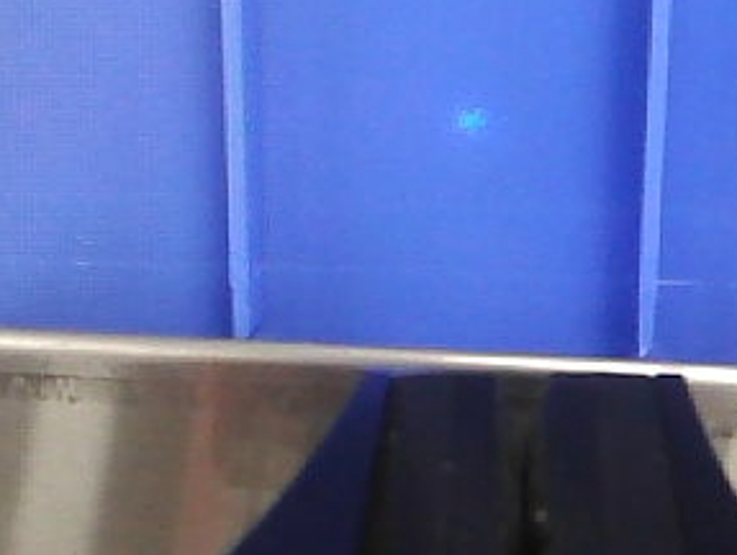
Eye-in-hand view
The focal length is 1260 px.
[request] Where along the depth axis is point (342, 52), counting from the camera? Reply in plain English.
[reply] 0.217 m, roughly.
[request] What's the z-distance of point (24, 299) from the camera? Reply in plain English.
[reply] Point (24, 299) sits about 0.243 m away.
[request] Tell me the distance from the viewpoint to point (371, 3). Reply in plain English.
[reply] The depth is 0.213 m.
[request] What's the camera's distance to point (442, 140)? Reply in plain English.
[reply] I'd say 0.222 m.
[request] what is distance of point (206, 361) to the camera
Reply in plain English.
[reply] 0.203 m from the camera.
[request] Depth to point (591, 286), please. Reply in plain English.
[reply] I'd estimate 0.230 m.
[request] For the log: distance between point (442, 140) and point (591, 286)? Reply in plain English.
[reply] I'd say 0.039 m.
